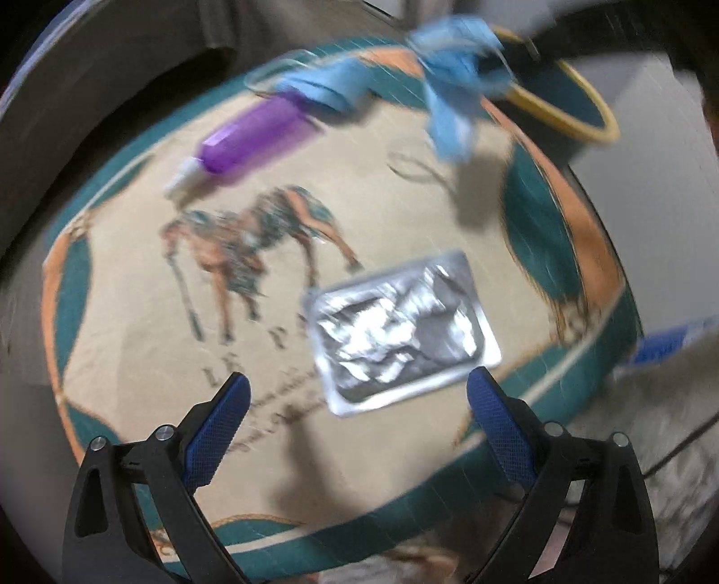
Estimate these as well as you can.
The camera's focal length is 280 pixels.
- Please report the distance between the lens and the mask near (x=454, y=90).
- about 10.3 centimetres
- How far away from the viewer does the foil blister pack near (x=400, y=328) sit?
- about 14.9 centimetres
- At what distance from the camera does point (x=402, y=373) appear?
- about 14.3 centimetres
- Find the depth of point (x=458, y=456).
- about 12.9 centimetres
- Please verify whether the lens is less than 10 centimetres from point (x=289, y=309). Return a boolean.
- false
- Depth check: is point (x=316, y=434) in front of point (x=377, y=109) from the camera's point of view? Return a boolean.
- true
- How much distance separates the camera from point (x=308, y=312)?
- about 15.3 centimetres
- Estimate depth: point (x=574, y=315).
- about 14.2 centimetres
